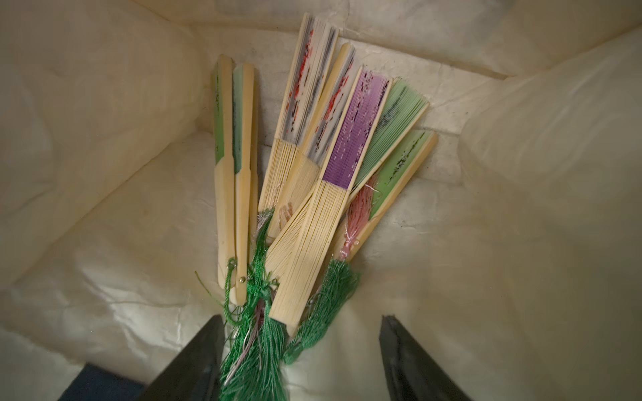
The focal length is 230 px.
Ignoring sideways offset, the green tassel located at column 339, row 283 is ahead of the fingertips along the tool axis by 0.062 meters.
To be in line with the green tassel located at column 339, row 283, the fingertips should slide 0.021 meters right.
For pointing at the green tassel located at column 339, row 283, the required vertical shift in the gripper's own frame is down.
